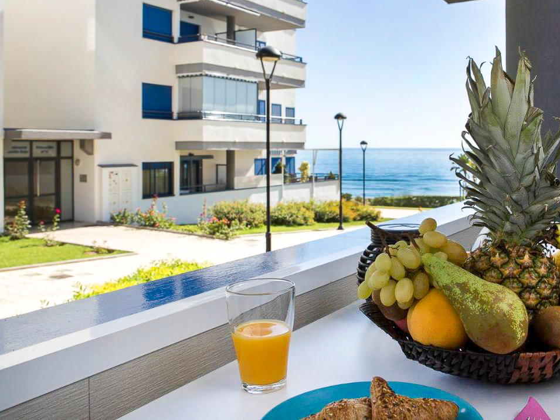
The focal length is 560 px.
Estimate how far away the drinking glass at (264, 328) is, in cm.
81.1
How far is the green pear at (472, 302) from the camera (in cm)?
75.0
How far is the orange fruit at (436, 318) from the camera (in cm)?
80.9
